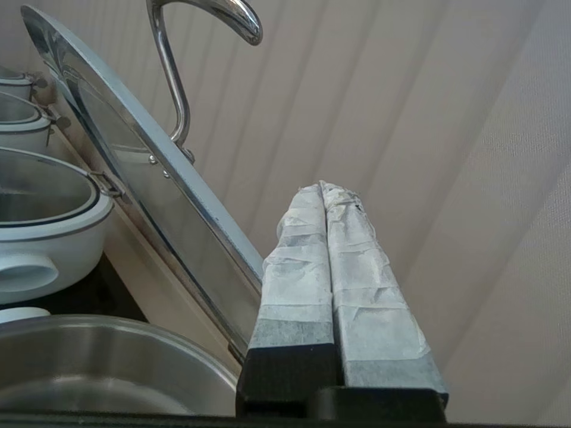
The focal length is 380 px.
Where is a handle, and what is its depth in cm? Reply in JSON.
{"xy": [22, 271], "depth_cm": 48.7}
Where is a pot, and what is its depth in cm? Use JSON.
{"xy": [12, 208], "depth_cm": 64.9}
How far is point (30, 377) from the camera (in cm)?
35.9
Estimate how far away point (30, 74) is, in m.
1.181
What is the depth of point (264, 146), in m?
0.497
